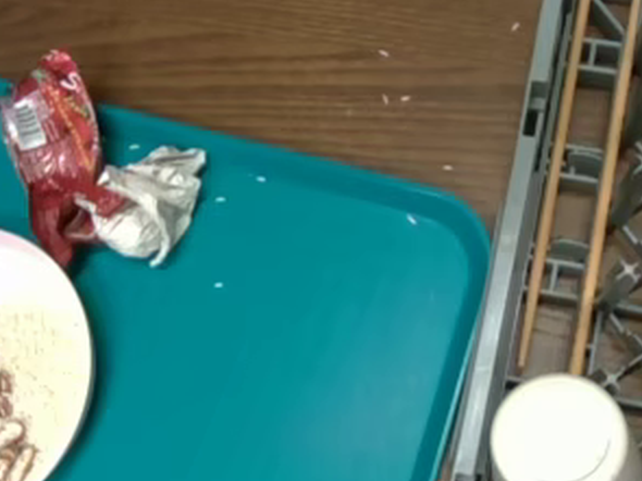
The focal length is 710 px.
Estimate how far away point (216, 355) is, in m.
0.431
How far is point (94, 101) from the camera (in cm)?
47.9
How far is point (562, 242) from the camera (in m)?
0.401
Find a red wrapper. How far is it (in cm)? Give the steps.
Location: (44, 114)
Opposite edges: (20, 171), (98, 145)
Apparent size = sqrt((98 - 20)**2 + (171 - 145)**2) = 82 px
Physical size ~ 5.1 cm
Depth = focal length * physical size / apparent size = 710 * 5.1 / 82 = 44.2 cm
